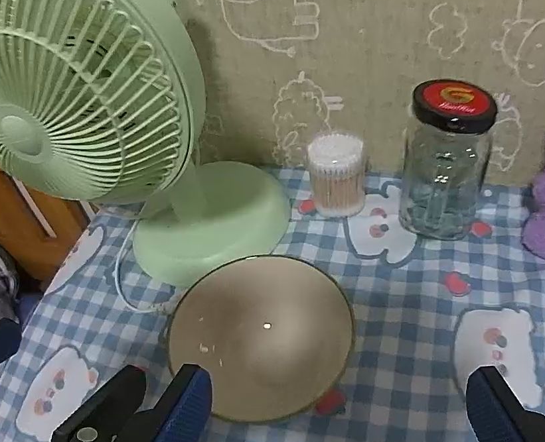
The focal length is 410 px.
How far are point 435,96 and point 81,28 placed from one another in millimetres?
260

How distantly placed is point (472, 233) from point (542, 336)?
0.428ft

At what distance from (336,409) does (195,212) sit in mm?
233

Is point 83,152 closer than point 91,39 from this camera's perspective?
No

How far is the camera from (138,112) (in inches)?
8.46

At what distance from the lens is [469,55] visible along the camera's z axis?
1.069 ft

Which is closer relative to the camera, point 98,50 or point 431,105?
point 98,50

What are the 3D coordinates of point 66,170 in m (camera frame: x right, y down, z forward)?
(-0.138, -0.036, 0.247)

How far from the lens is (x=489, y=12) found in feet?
0.953

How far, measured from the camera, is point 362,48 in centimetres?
35.8

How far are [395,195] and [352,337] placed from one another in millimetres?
225

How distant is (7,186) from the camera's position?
26.13 inches

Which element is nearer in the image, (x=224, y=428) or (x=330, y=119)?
(x=224, y=428)

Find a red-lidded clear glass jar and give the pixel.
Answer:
(446,162)

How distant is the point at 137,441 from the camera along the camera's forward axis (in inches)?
3.04

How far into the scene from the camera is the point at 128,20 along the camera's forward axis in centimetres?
17.9

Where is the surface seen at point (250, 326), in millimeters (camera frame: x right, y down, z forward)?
(-17, 78, 300)

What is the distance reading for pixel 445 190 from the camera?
0.314 meters
